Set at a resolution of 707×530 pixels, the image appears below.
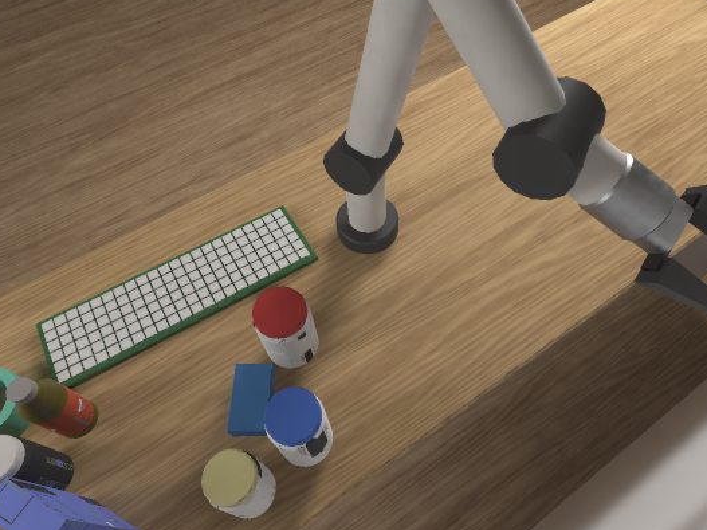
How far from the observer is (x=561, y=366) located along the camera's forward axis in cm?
163.8

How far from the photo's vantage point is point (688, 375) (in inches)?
62.99

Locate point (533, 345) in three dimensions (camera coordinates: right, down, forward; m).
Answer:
(0.274, 0.122, 0.770)

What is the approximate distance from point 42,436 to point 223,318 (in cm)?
29.3

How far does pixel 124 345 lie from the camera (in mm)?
790

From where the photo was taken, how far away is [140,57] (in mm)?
2565

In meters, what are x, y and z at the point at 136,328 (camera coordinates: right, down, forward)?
(-0.334, 0.097, 0.804)

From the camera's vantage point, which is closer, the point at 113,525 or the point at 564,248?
the point at 113,525

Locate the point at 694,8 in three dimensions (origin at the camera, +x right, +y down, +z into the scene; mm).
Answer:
(797, -599, 1171)

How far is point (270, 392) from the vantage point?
0.729 m

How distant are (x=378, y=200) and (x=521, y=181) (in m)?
0.315

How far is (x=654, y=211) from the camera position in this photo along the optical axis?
1.593 feet

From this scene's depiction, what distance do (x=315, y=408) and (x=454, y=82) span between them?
775 millimetres

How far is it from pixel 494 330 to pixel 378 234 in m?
0.241

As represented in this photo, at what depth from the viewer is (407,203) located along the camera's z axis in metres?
0.922

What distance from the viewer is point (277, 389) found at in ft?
2.486

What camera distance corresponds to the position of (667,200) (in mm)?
486

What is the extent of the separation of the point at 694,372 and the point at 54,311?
1.769 m

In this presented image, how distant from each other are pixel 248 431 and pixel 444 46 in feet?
7.526
